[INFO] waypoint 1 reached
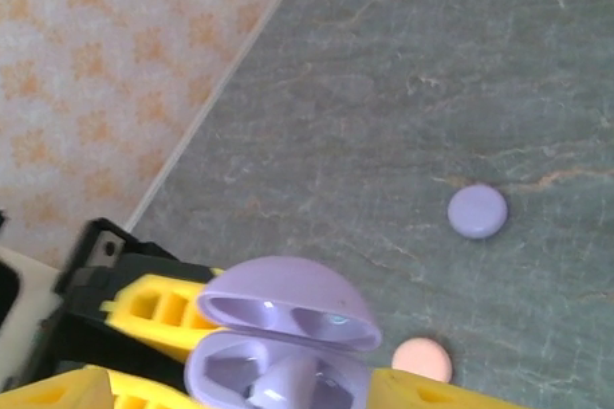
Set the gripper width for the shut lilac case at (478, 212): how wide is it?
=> Approximately 5.0cm.
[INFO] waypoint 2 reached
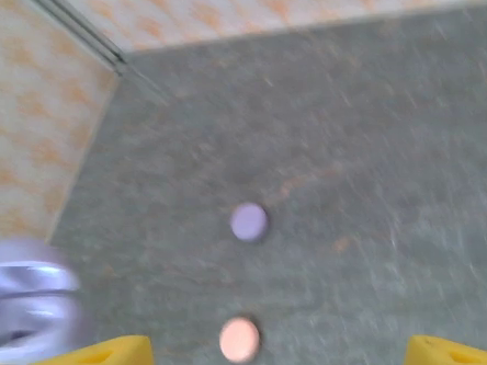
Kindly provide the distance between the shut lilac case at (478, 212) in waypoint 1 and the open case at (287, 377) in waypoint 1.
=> About 39.3cm.
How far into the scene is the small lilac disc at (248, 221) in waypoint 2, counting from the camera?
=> About 55.3cm from the camera.
